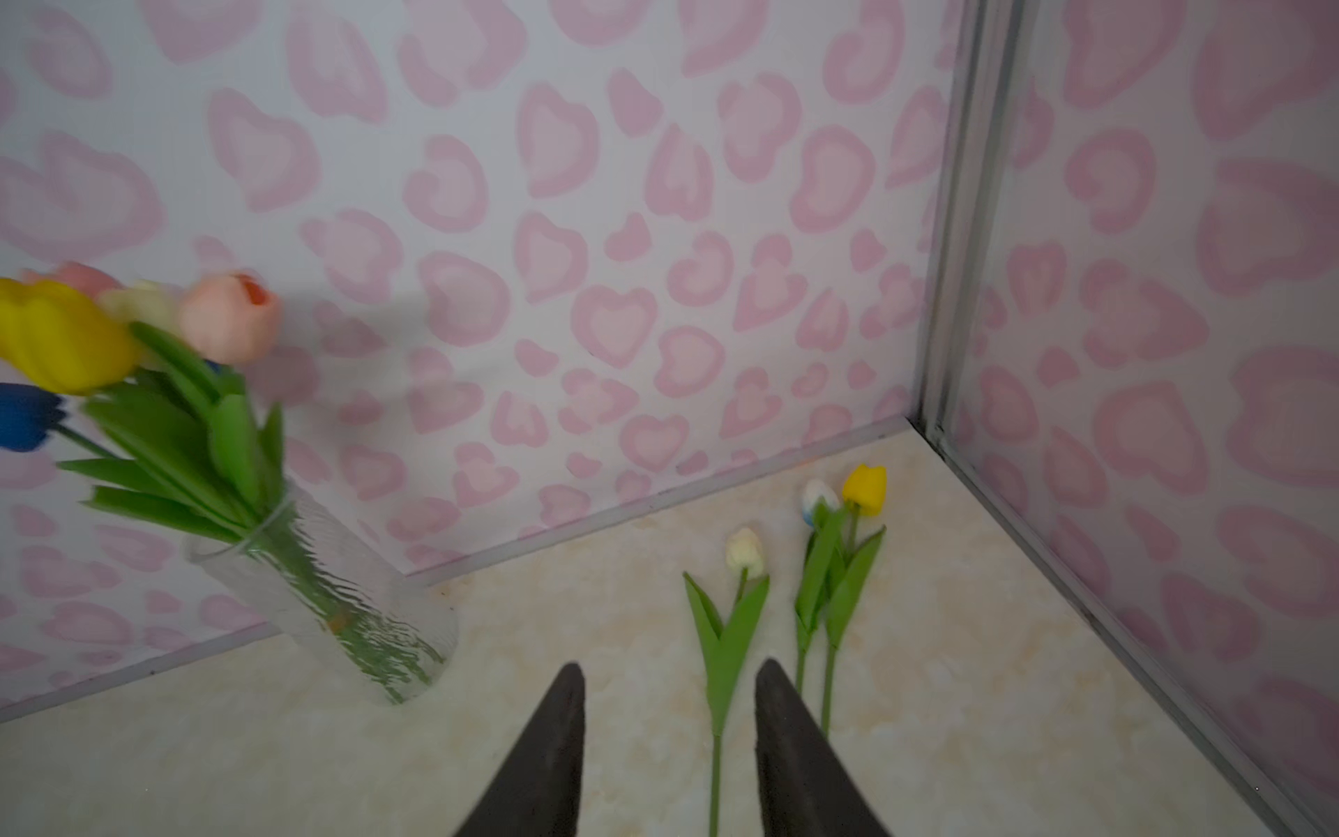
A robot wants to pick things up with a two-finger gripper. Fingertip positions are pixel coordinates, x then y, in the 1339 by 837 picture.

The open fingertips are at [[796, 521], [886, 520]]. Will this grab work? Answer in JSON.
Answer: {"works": true}

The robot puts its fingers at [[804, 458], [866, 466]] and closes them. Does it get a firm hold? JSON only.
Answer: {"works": false, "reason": "misses"}

